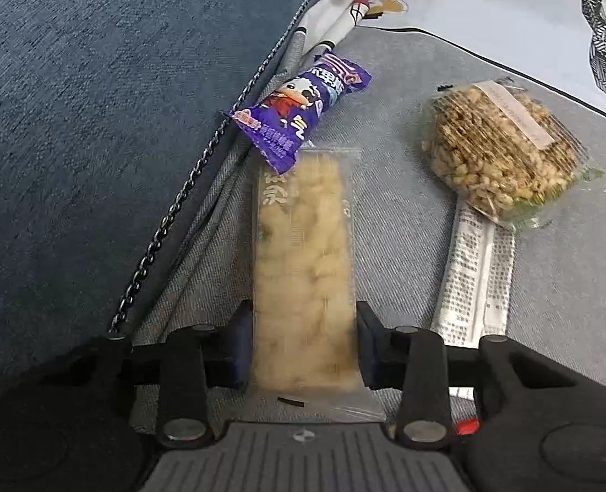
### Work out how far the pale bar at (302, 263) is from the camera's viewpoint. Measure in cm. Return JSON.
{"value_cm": 14.5}

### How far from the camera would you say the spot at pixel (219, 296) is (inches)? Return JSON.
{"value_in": 7.0}

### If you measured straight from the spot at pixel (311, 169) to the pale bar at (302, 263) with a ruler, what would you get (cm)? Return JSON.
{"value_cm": 4.3}

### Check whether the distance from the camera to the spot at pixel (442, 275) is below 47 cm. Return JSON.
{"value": true}

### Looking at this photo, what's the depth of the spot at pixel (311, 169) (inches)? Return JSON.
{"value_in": 6.5}

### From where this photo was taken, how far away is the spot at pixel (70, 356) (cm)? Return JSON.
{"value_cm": 7.9}

